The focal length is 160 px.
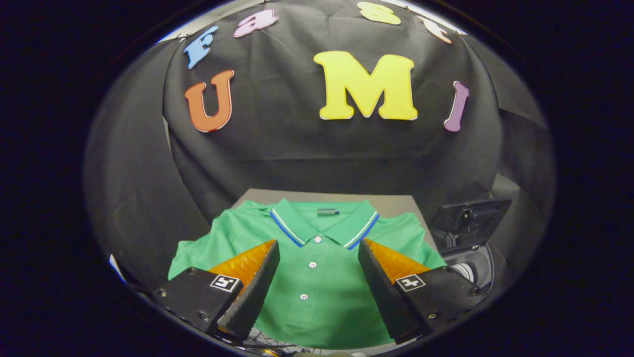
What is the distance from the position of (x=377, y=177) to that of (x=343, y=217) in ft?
1.622

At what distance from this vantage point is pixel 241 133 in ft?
1.903

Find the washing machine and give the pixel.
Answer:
[470,258]

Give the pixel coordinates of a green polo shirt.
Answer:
[317,277]

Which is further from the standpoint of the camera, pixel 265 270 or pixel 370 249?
pixel 370 249

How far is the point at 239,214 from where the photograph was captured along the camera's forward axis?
24.0 cm

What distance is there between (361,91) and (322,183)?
0.459 m

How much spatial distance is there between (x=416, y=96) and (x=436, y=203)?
26.53 inches

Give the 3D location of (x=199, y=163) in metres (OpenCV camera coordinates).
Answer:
(-0.648, -0.101, 0.661)

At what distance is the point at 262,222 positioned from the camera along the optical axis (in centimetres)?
22.5

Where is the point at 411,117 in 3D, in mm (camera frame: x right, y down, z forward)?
(348, -277, 496)

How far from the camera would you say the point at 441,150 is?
22.75 inches

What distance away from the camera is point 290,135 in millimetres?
581

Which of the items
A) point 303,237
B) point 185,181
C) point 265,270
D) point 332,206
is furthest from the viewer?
point 185,181

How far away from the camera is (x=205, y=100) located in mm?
485

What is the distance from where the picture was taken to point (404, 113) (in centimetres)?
48.8

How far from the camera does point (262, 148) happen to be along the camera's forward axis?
61.6cm

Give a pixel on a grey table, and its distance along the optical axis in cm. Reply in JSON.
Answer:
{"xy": [401, 203], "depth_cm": 28.6}

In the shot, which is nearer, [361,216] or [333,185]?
[361,216]

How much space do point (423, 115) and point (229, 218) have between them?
723 millimetres
